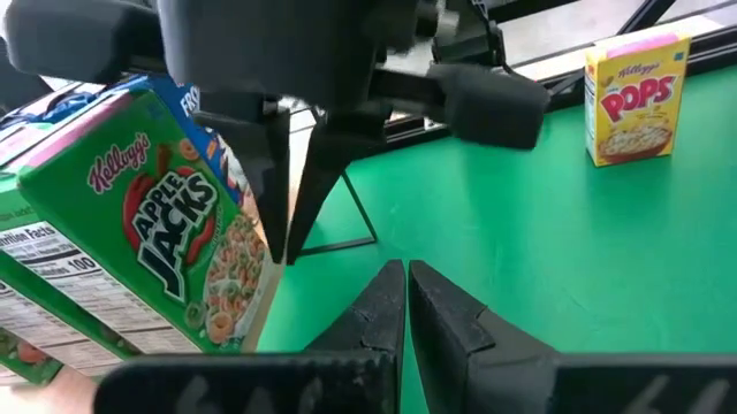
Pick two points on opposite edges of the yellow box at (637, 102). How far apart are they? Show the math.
Actual span ≈ 12.4 cm
Edges: (637, 33), (637, 159)
Span in pixels = 159 − 33 = 126 px
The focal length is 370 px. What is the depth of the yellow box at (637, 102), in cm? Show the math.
Depth = focal length × actual span ÷ span in pixels = 370 × 12.4 ÷ 126 = 36.4 cm
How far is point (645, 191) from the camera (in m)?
0.36
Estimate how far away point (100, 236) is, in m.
0.14
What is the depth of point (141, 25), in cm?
12.7
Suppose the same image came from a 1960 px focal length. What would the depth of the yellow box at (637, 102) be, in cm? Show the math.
Depth = focal length × actual span ÷ span in pixels = 1960 × 12.4 ÷ 126 = 192.9 cm
